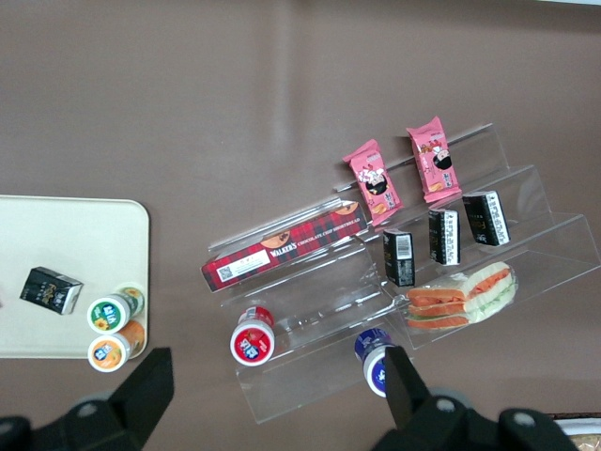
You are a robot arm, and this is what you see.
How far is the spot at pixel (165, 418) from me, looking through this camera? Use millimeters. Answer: Close to 621 millimeters.
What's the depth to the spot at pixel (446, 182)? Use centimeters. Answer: I'd estimate 56.4 centimeters.
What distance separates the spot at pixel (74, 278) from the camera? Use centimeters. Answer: Roughly 59.5 centimeters.
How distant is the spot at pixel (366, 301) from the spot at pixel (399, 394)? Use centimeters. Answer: About 52.3 centimeters, straight-line.
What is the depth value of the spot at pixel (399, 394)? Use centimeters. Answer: Its depth is about 11.4 centimeters.
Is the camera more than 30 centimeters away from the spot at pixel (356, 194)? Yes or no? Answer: Yes.
